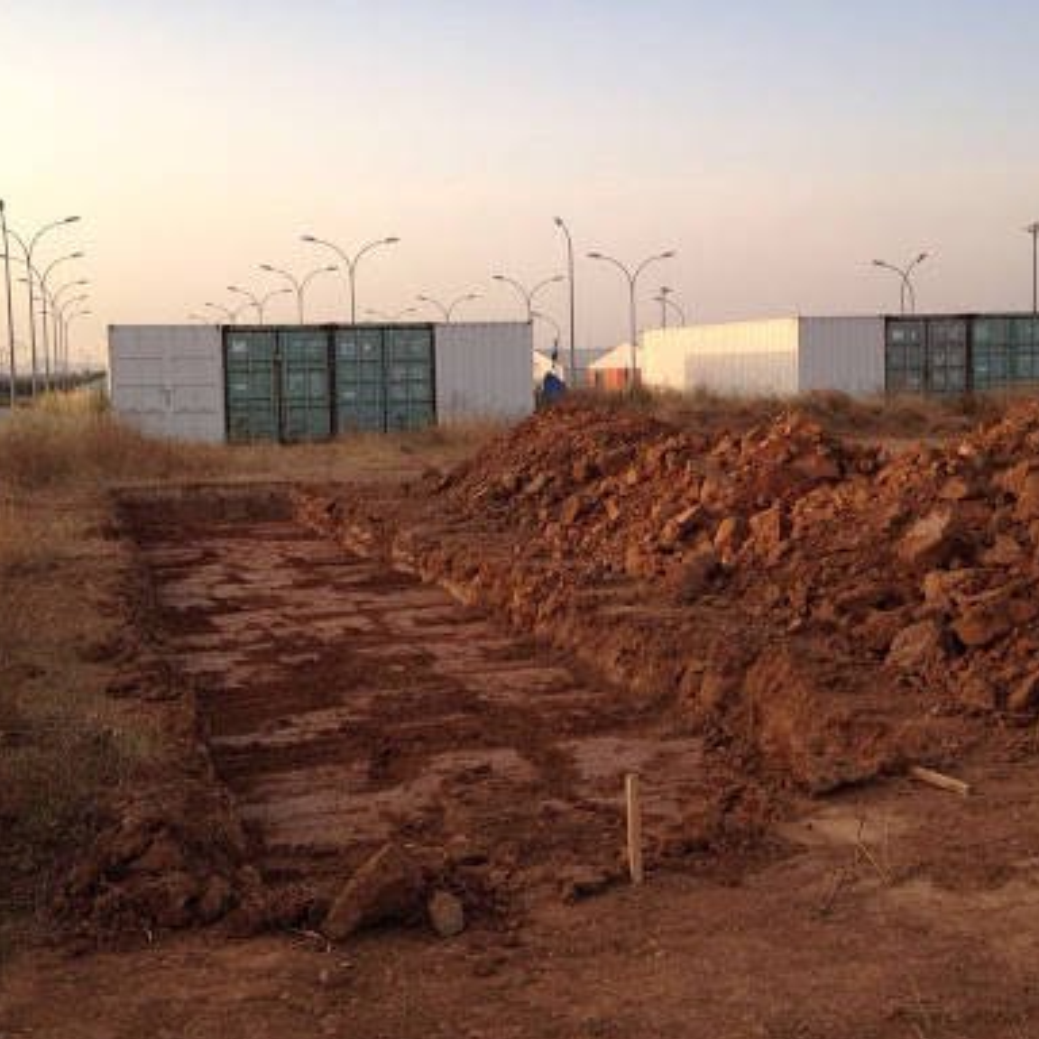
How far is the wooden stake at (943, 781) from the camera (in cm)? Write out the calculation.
Edges: (907, 770), (972, 793)
Actual span ≈ 32.3 cm
Span in the image = sqrt((972 - 907)^2 + (793 - 770)^2) = 69 px
Focal length ≈ 1510 px
Depth = focal length * actual span / span in the image = 1510 * 32.3 / 69 = 706.9 cm
